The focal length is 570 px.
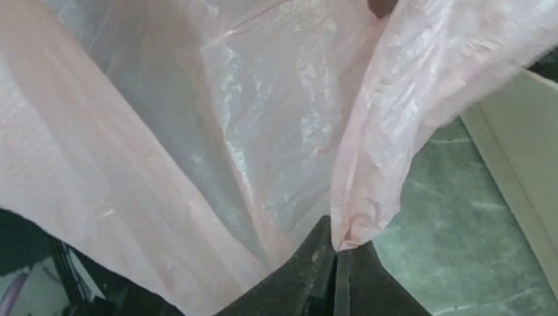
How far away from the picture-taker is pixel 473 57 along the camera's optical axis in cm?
13.5

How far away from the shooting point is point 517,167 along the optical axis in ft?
1.146

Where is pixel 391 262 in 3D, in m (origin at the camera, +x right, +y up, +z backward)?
(0.075, -0.069, -0.373)

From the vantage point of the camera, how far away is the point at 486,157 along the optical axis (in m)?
0.350

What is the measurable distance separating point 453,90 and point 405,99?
0.047 ft

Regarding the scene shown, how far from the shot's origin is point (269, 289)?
95mm

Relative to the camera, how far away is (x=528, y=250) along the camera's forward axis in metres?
0.376

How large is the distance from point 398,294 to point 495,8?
8.1 centimetres

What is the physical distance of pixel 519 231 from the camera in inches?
14.61

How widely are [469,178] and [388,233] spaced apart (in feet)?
0.208

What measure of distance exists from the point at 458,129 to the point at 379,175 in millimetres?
237

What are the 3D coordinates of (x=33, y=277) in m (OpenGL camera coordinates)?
(-0.140, -0.069, -0.353)

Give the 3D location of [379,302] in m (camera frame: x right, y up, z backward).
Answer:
(0.016, -0.022, -0.086)

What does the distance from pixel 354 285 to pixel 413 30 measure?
0.220ft

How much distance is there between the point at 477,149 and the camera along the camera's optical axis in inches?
13.86

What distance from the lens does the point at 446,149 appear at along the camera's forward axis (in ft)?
1.149

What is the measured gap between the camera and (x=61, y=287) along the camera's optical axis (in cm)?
35.5
